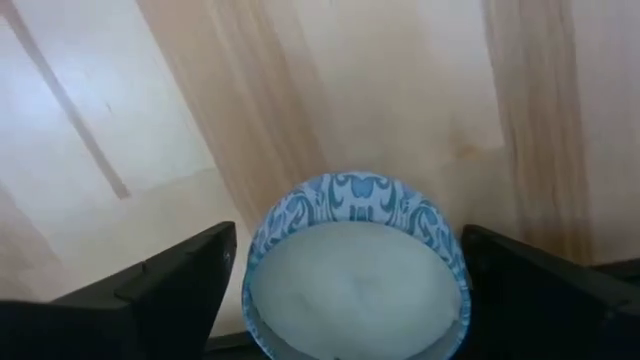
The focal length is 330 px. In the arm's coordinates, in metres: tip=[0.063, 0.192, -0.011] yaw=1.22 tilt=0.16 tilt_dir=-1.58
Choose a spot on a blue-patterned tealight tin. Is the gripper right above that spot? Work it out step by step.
Blue-patterned tealight tin: pixel (356, 270)
Where the gripper would land: (351, 236)
Gap right in the picture ≈ 0.003 m
Gap up in the picture ≈ -0.001 m
Picture right, in the arm's axes = (cos(yaw), sin(yaw)) = (cos(1.22), sin(1.22)) = (0.344, 0.939)
Picture up, in the arm's axes = (-sin(yaw), cos(yaw)) = (-0.939, 0.344)
Move = gap right × picture right + gap up × picture up = 0.003 × (0.344, 0.939) + (-0.001) × (-0.939, 0.344) = (0.002, 0.002) m
Target = tip + move = (0.063, 0.192) + (0.002, 0.002) = (0.065, 0.194) m
Distance to move = √(0.002² + 0.002²) = 0.003 m
Lined up (within 0.02 m)? 0.003 < 0.02, so yes
